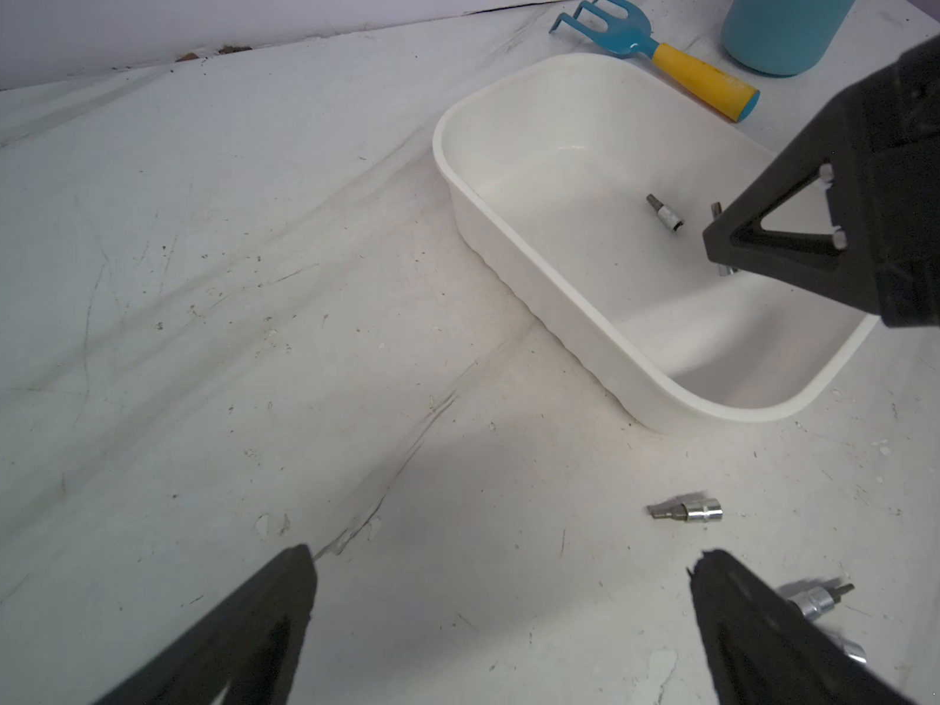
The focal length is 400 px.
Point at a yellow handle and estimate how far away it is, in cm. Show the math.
Pixel: (727, 94)
Edge pixels: (656, 50), (751, 109)
Size in the image = sqrt((751 - 656)**2 + (109 - 50)**2) = 112 px
Physical size ~ 10.3 cm
Depth = focal length * physical size / size in the image = 400 * 10.3 / 112 = 36.8 cm
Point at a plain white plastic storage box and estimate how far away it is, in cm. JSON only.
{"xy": [555, 150], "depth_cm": 31.8}
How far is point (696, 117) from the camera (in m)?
0.256
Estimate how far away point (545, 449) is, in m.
0.220
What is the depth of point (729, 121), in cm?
35.8
